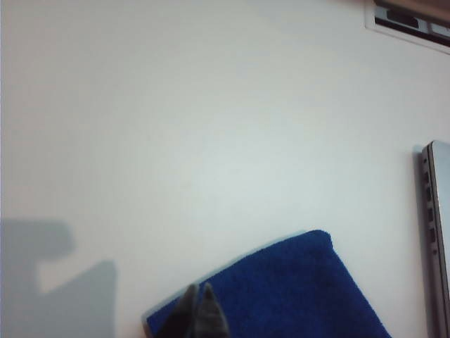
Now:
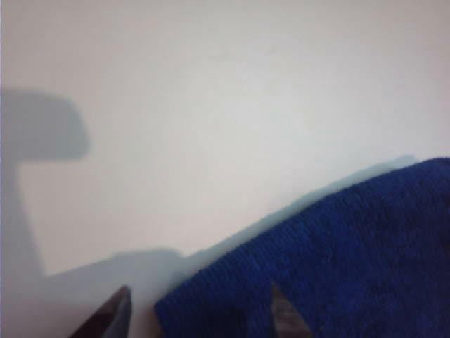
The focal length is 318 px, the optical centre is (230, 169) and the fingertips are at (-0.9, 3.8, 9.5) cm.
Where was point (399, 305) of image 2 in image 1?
[291, 319]
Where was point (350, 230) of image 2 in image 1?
[258, 274]
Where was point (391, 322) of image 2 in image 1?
[287, 330]
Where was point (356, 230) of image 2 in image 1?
[262, 274]
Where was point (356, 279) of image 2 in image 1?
[262, 303]
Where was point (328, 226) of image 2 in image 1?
[244, 272]
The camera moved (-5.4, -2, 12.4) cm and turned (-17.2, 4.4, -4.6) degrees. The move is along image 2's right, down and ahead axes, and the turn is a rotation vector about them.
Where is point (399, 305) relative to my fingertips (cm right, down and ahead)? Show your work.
Same point in image 1: (291, 319)
Lens distortion: small
Without the rotation = (291, 319) rotated by (17.2, -4.4, 4.6) degrees = (254, 216)
Parallax in x = 254 - 399 = -145 px
Pixels from centre = 254 - 230 = 24 px
Depth = (focal length * move right - pixels from centre * move ahead) / parallax = (318 * (-5.4) - 24 * 12.4) / (-145) = (-1717.2 - 297.6) / (-145) = -2014.8 / (-145) = 13.9 cm
Right of the camera = (x - centre x) * depth / focal length = (399 - 230) * 13.9 / 318 = 7.4 cm
Down from the camera = (y - centre y) * depth / focal length = (305 - 169) * 13.9 / 318 = 5.9 cm
From the fingertips = (right, down, depth) - fingertips = (7.4, 5.9, 13.9) - (-0.9, 3.8, 9.5) = (8.3, 2.1, 4.4) cm
Between the fingers? no
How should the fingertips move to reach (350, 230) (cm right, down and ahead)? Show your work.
Same point in image 1: (258, 274)
Lens distortion: small
Without the rotation = (258, 274) rotated by (17.2, -4.4, 4.6) degrees = (228, 176)
Parallax in x = 228 - 350 = -122 px
Pixels from centre = 228 - 230 = -2 px
Depth = (focal length * move right - pixels from centre * move ahead) / parallax = (318 * (-5.4) - (-2) * 12.4) / (-122) = (-1717.2 - (-24.8)) / (-122) = -1692.4 / (-122) = 13.9 cm
Right of the camera = (x - centre x) * depth / focal length = (350 - 230) * 13.9 / 318 = 5.2 cm
Down from the camera = (y - centre y) * depth / focal length = (230 - 169) * 13.9 / 318 = 2.7 cm
From the fingertips = (right, down, depth) - fingertips = (5.2, 2.7, 13.9) - (-0.9, 3.8, 9.5) = (6.1, -1.1, 4.4) cm
Between the fingers? no
